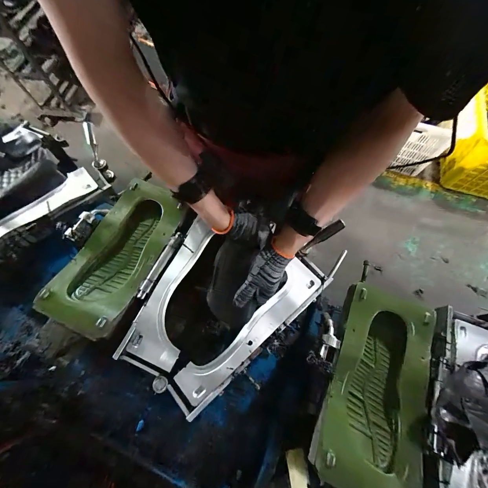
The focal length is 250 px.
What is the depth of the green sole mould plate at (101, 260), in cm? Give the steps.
Edge pixels: (155, 184), (66, 328)
Real size ~ 37.9 cm
Size in pixels = sqrt((155 - 66)**2 + (328 - 184)**2) = 169 px
Distance from the camera = focal length * real size / size in pixels = 250 * 37.9 / 169 = 56.1 cm
